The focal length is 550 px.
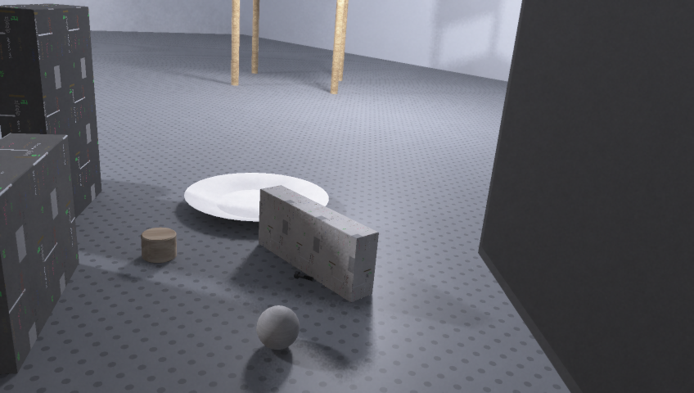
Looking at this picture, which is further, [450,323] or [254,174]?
[254,174]

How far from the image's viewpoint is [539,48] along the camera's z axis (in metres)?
0.457

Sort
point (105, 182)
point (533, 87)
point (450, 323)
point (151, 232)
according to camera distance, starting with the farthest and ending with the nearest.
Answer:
point (105, 182), point (151, 232), point (450, 323), point (533, 87)

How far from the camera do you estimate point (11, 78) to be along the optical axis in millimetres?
672

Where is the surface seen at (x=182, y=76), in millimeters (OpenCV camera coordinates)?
(-655, -479, 2200)

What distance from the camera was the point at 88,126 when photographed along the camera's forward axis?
0.852 m

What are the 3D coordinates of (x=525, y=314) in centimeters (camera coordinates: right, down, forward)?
(14.8, 9.8, 45.9)

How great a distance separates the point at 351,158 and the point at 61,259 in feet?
2.399

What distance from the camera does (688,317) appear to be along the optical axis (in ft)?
0.881

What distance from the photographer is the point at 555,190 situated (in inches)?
16.36

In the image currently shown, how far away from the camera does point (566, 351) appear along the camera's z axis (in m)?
0.385

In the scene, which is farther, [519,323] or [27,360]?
[519,323]

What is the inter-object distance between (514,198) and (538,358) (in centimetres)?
19.1

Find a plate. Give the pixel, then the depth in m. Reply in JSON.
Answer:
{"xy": [244, 193], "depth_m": 0.962}

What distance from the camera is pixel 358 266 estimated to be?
639mm

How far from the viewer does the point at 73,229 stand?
0.659 m

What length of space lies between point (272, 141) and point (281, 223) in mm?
639

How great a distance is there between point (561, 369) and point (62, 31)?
2.366 feet

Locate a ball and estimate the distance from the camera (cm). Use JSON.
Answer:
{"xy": [277, 327], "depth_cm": 53.0}

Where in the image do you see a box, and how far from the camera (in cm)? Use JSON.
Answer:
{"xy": [51, 85], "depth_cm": 70.9}

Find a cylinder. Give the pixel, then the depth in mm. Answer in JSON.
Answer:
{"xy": [159, 245], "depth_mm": 694}
